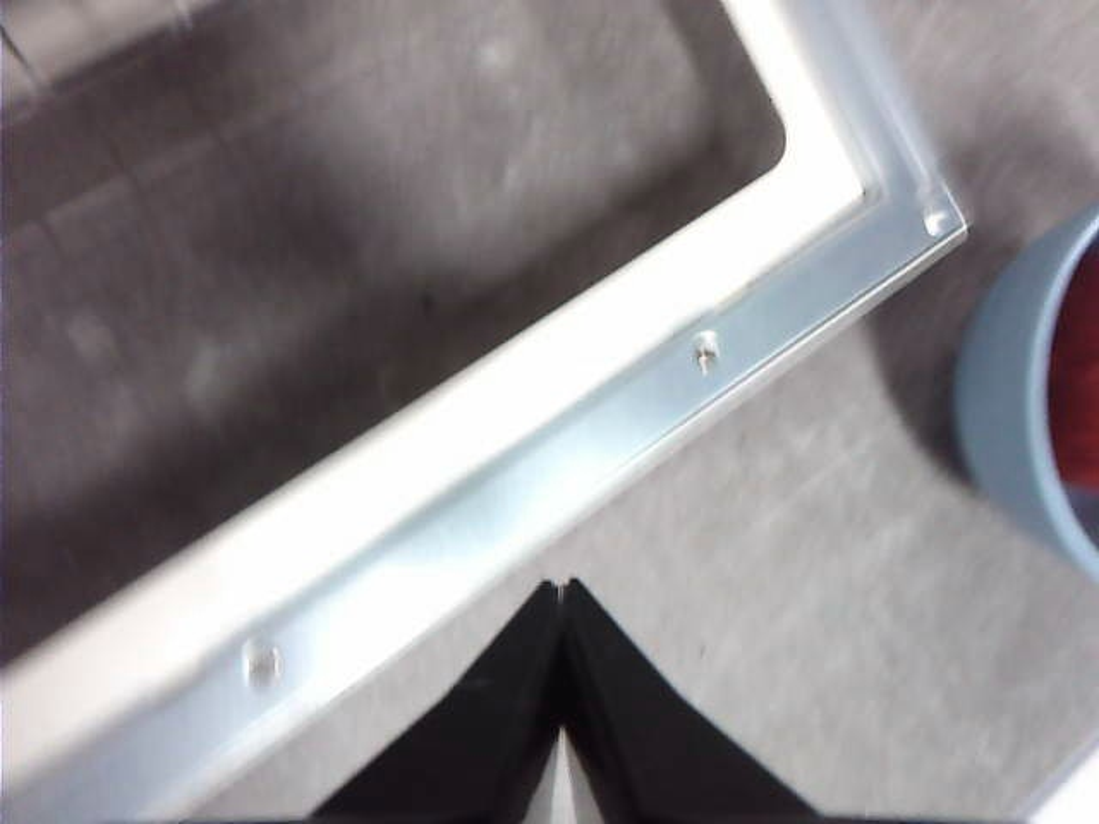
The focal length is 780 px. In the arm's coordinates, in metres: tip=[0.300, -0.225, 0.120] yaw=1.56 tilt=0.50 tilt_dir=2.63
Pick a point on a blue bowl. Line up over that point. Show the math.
Blue bowl: at (1001, 412)
Spot straight below the gripper: (504, 560)
Offset right in the picture ≈ 0.144 m
Offset up in the picture ≈ 0.036 m
Picture right, in the arm's axes = (cos(yaw), sin(yaw)) = (cos(1.56), sin(1.56)) = (0.011, 1.000)
Picture up, in the arm's axes = (-sin(yaw), cos(yaw)) = (-1.000, 0.011)
Move = offset right × picture right + offset up × picture up = 0.144 × (0.011, 1.000) + 0.036 × (-1.000, 0.011) = (-0.034, 0.144) m
New position = tip + move = (0.300, -0.225) + (-0.034, 0.144) = (0.266, -0.081) m
Length of the move = √((-0.034)² + 0.144²) = 0.148 m
Lined up before the move (within 0.02 m)? 0.148 ≥ 0.02, so no
